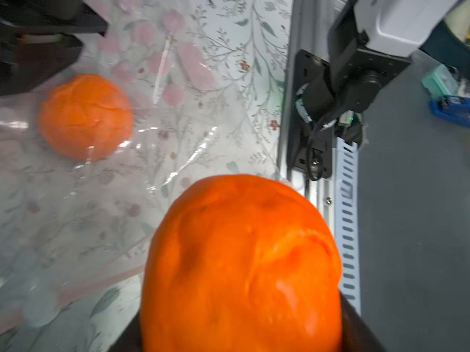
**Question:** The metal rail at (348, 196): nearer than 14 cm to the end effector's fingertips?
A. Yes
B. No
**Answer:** B

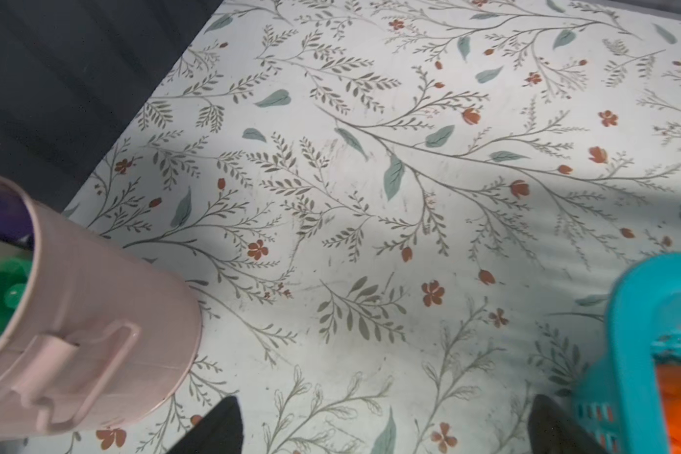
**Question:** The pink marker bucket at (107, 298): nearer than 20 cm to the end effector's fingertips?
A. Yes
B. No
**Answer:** A

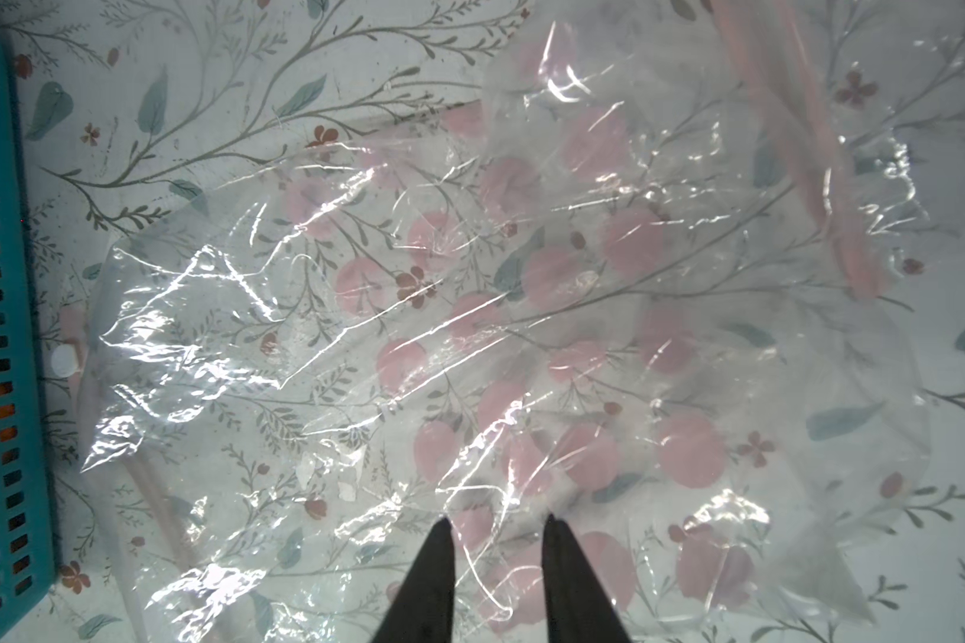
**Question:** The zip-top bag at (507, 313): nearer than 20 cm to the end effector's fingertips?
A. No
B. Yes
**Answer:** B

